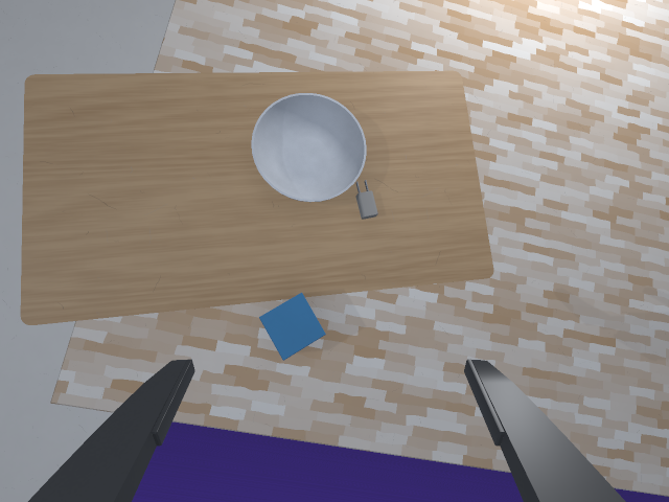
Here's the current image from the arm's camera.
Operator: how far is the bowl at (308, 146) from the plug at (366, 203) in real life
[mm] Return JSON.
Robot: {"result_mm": 119}
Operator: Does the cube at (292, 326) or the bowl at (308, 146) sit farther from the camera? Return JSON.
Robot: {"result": "bowl"}
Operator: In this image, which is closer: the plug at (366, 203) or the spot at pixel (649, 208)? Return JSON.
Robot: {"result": "plug at (366, 203)"}
